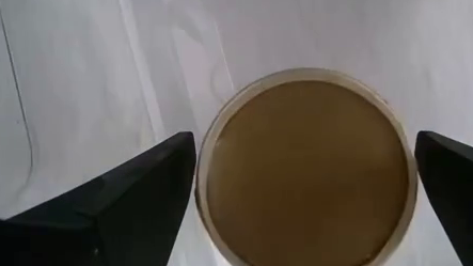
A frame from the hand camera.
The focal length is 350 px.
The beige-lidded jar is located 0.5 inches from the end effector's fingertips.
